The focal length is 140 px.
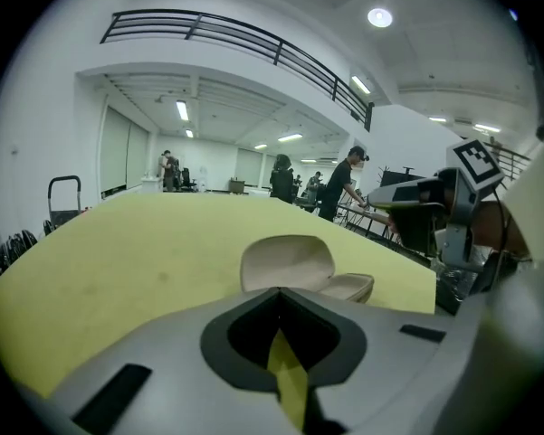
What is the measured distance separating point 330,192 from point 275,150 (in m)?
4.366

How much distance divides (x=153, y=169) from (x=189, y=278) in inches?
276.17

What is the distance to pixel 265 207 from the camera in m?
0.703

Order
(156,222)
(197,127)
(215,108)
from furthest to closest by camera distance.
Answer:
(197,127)
(215,108)
(156,222)

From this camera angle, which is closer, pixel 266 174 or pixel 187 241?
pixel 187 241

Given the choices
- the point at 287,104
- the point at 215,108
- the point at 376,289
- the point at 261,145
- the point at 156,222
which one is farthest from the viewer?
the point at 261,145

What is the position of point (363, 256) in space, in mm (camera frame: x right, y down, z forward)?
(252, 108, 327)

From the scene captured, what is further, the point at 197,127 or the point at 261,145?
the point at 261,145

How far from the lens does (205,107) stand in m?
2.835

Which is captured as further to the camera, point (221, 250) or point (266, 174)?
point (266, 174)

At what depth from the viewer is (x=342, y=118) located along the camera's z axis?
2.401 m

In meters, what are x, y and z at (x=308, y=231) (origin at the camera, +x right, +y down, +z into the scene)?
(0.123, 0.050, 0.455)

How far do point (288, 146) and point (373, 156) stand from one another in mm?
3233

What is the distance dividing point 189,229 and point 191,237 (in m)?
0.050

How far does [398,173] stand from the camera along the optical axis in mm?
2238

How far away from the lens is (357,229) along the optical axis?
3498mm

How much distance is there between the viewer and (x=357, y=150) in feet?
5.212

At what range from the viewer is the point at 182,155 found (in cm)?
493.4

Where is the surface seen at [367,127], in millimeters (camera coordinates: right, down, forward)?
(2705, -2566, 2990)

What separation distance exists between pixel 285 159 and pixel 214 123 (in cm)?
393.4

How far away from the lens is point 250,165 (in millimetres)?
5816

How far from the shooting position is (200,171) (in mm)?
5419

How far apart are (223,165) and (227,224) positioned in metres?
6.070
